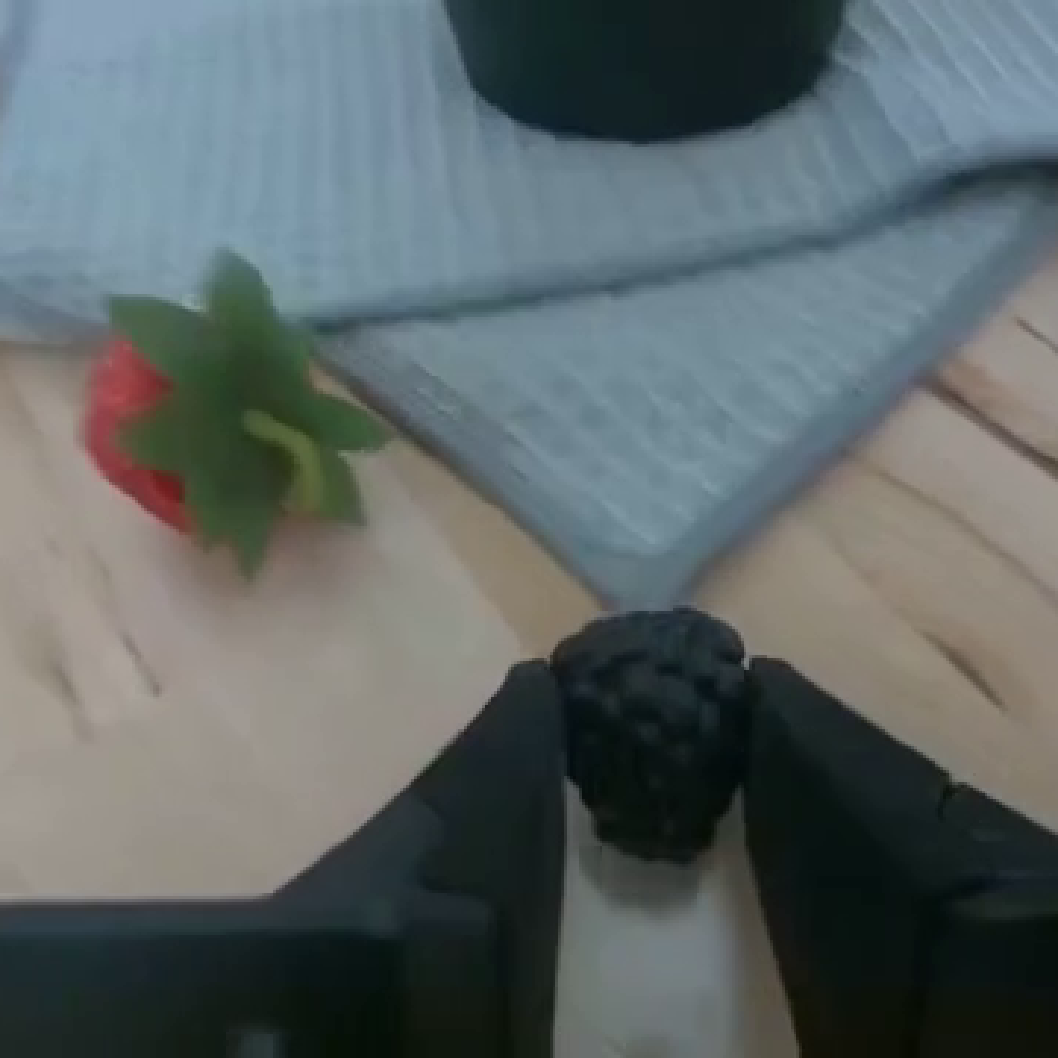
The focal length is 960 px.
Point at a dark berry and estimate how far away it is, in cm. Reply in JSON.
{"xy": [650, 665], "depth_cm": 10.1}
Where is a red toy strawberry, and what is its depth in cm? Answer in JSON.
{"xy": [218, 439], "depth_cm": 12.4}
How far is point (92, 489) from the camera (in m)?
0.149
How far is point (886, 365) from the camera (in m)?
0.149
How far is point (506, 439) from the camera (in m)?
0.146
